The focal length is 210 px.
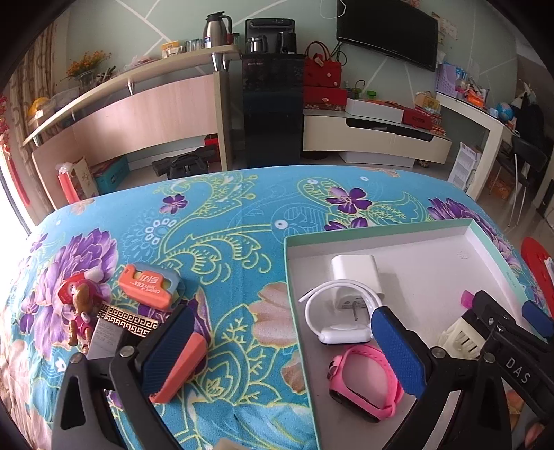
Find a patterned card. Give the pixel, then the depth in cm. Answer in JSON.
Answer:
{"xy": [118, 329], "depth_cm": 12.6}

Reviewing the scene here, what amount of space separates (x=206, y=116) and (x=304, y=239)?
125.8cm

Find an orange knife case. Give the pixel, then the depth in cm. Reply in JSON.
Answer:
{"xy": [151, 286], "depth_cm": 16.7}

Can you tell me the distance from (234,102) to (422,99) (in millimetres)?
1534

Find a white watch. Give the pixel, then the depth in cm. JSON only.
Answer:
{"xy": [341, 334], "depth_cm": 13.1}

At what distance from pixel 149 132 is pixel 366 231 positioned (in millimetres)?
1443

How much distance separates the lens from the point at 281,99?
927 millimetres

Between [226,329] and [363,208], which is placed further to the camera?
[363,208]

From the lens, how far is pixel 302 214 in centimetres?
26.1

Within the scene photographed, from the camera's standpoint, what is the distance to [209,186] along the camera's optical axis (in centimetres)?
29.8

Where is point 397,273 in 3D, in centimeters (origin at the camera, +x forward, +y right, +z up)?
(19.8, 12.2, -3.1)

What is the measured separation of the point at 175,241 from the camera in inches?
8.91

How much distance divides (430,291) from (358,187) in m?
0.19

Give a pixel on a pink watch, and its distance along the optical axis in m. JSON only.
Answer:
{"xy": [364, 381], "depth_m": 0.128}

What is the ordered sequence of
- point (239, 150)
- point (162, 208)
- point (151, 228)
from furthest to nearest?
point (239, 150), point (162, 208), point (151, 228)

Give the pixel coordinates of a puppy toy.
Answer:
(78, 308)

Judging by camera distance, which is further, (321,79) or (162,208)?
(321,79)

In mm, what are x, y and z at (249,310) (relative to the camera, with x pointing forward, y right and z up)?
(176, -28, -57)

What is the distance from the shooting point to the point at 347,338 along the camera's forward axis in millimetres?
129

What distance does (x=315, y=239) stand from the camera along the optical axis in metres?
0.20

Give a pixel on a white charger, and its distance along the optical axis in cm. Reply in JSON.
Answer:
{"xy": [355, 268], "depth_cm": 17.2}

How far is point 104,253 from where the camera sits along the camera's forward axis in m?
0.21

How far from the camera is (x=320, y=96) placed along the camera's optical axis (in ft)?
3.60
